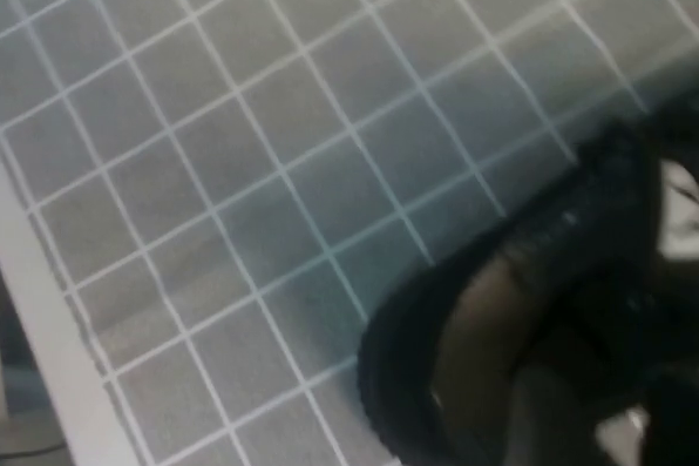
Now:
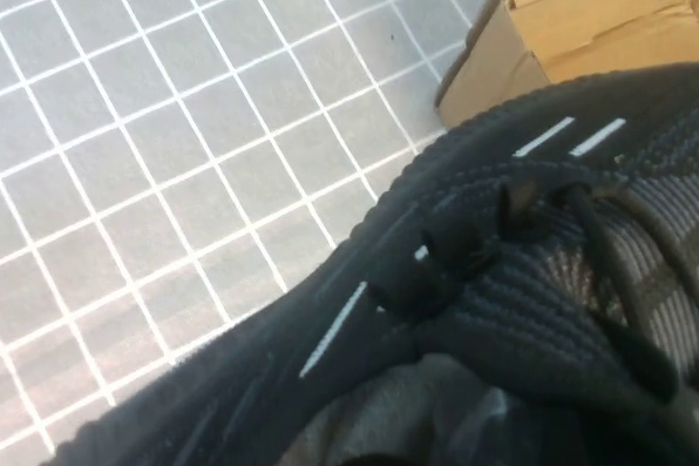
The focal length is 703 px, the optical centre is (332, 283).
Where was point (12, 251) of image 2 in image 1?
[213, 98]
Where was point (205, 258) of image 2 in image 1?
[437, 90]
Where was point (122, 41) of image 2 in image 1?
out of view
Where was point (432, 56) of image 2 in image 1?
out of view
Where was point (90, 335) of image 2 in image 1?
[303, 188]
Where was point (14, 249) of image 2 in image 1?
[216, 95]
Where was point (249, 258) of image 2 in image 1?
[493, 85]
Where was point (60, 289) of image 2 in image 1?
[267, 137]
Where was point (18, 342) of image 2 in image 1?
[223, 199]
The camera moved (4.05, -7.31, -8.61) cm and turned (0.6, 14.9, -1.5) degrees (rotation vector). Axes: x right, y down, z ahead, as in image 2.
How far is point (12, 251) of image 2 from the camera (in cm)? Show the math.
Match in image 1: (213, 98)
Lens distortion: small
Corrected for the turn = (213, 98) rotated by (-0.6, -14.9, 1.5) degrees = (18, 85)
Parallax in y = 85 - 251 = -166 px
Pixels from centre = 85 - 283 = -198 px
Depth = (focal length * move down - pixels from centre * move ahead) / parallax = (703 * (-7.31) - (-198) * (-8.61)) / (-166) = (-5138.93 - 1704.78) / (-166) = -6843.71 / (-166) = 41.2 cm
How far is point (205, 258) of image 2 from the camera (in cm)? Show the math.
Match in image 1: (437, 90)
Lens distortion: small
Corrected for the turn = (437, 90) rotated by (-0.6, -14.9, 1.5) degrees = (258, 99)
Parallax in y = 99 - 258 = -159 px
Pixels from centre = 99 - 283 = -184 px
Depth = (focal length * move down - pixels from centre * move ahead) / parallax = (703 * (-7.31) - (-184) * (-8.61)) / (-159) = (-5138.93 - 1584.24) / (-159) = -6723.17 / (-159) = 42.3 cm
